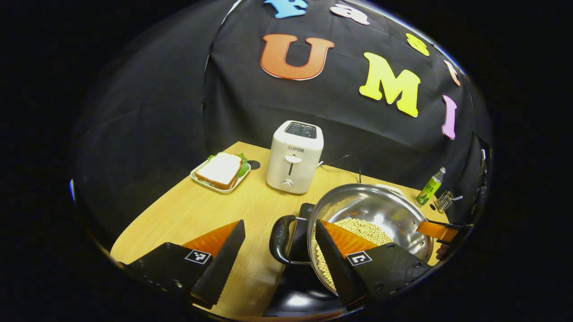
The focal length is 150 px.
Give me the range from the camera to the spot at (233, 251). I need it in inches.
around 3.8 in
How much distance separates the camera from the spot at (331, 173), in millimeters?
around 497 mm
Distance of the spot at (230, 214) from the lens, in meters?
around 0.262 m
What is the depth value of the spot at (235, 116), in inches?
around 23.1 in
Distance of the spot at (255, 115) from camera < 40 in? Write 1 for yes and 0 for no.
1
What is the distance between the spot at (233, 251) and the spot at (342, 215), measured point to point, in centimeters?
around 21.5 cm
